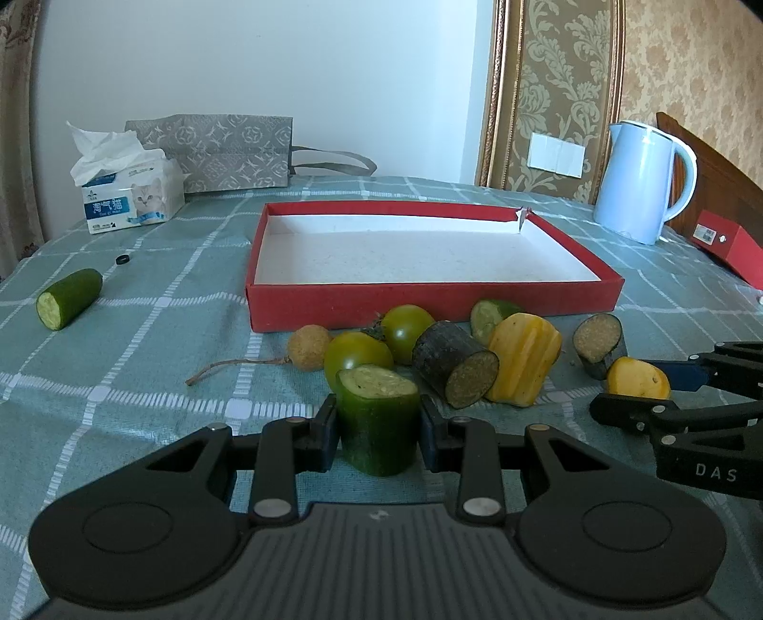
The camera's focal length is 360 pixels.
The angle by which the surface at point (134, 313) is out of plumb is 90°.
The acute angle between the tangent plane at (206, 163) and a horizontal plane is 63°.
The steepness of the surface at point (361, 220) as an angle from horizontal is 67°.
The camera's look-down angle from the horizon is 32°.
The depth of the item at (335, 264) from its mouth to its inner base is 3.2 centimetres.
